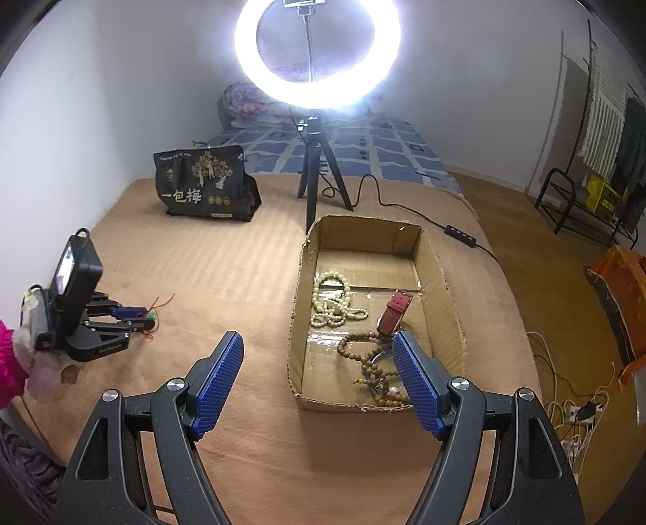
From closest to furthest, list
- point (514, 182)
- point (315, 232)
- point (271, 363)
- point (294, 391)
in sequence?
point (294, 391)
point (271, 363)
point (315, 232)
point (514, 182)

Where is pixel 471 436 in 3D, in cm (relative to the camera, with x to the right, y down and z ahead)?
(4.2, 4.6, 4.7)

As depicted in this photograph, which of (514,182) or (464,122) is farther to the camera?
(514,182)

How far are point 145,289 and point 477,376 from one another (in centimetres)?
50.7

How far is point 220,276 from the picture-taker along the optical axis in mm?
363

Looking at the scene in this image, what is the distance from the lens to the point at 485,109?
1.115m

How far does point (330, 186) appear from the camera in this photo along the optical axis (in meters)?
0.560

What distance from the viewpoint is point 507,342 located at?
0.908ft

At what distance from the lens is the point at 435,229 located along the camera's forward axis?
0.455 m

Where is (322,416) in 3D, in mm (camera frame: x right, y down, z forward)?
(5, 154, 226)

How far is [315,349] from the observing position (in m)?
0.278

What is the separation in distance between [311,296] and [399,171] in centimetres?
54.0

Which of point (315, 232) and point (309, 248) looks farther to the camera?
point (315, 232)

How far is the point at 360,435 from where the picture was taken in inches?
8.30

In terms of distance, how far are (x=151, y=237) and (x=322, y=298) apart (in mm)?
387

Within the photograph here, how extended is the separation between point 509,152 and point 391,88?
0.993 m

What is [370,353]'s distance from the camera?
26.6 centimetres

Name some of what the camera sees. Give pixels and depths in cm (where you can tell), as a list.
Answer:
- lit ring light (317, 53)
- tan blanket (242, 263): 38.4 cm
- black tripod (313, 171): 40.3 cm
- cardboard box (299, 291): 27.1 cm
- black bag (206, 186): 43.4 cm
- red strap (396, 311): 25.4 cm
